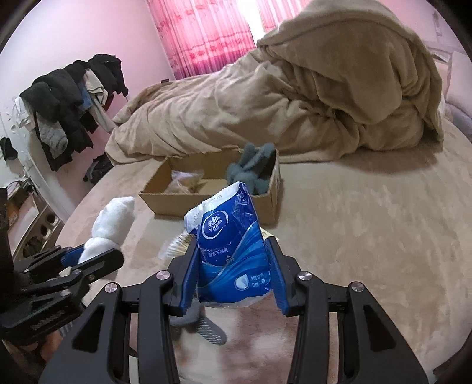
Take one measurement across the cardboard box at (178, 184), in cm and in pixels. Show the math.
Real size ≈ 20.2 cm
Edges: (148, 206), (230, 147)
Size in pixels = sqrt((230 - 148)^2 + (206 - 147)^2) = 101 px
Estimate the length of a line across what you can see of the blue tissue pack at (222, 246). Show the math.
Real size ≈ 3.8 cm
Edges: (199, 251), (263, 240)
Size in pixels = sqrt((263 - 199)^2 + (251 - 240)^2) = 65 px
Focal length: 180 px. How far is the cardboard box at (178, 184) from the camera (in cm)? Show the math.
Depth = focal length * real size / size in pixels = 180 * 20.2 / 101 = 36.0 cm
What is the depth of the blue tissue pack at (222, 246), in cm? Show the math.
Depth = focal length * real size / size in pixels = 180 * 3.8 / 65 = 10.5 cm
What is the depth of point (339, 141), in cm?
35.4
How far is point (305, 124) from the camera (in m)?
0.358
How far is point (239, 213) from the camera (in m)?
0.104
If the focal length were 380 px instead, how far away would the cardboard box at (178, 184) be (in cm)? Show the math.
Depth = focal length * real size / size in pixels = 380 * 20.2 / 101 = 76.0 cm
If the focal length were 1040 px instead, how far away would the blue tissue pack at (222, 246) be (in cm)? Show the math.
Depth = focal length * real size / size in pixels = 1040 * 3.8 / 65 = 60.8 cm
